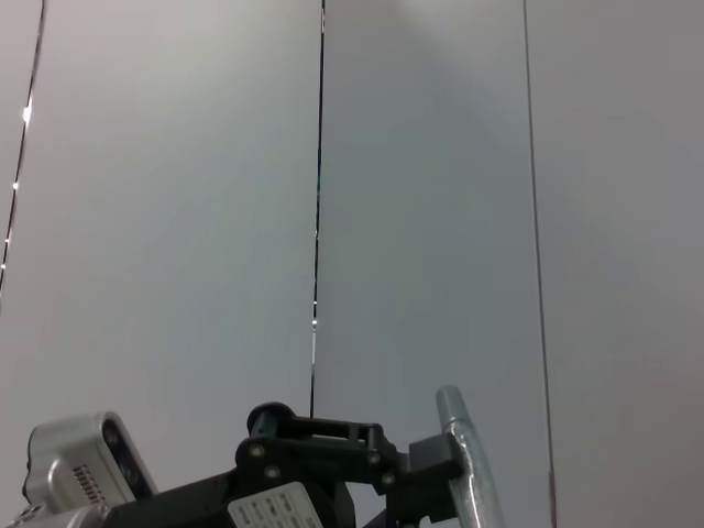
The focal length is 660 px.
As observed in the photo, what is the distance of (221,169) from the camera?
0.932 metres

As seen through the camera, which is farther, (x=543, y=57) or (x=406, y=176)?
(x=406, y=176)

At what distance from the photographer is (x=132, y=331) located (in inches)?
32.30

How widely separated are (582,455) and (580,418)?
3.2cm

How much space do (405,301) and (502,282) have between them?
15.5cm

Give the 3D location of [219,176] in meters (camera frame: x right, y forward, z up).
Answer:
(-0.194, 0.928, 0.124)

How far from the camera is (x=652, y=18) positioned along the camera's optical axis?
60.6 cm

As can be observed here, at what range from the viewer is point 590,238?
62.1cm

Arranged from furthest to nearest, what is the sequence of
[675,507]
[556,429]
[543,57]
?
[543,57]
[556,429]
[675,507]

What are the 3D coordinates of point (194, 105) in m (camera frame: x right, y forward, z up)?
(-0.229, 0.928, 0.223)

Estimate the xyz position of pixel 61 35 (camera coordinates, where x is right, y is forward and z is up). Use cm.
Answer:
(-37.4, 84.4, 28.9)

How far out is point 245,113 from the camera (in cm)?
97.3

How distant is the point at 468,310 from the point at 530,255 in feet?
0.323

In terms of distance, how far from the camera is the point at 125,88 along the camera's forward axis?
34.54 inches

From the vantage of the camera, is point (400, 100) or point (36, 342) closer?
point (36, 342)

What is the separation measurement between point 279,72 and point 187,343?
44.2 centimetres

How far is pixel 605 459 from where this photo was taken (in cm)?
57.2

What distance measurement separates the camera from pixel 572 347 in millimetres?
616

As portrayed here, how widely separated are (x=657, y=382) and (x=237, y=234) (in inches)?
22.71

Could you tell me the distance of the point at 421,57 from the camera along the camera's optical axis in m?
0.873

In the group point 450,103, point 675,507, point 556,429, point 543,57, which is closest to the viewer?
point 675,507

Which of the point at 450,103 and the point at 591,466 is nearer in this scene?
the point at 591,466

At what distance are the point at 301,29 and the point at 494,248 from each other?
0.554m
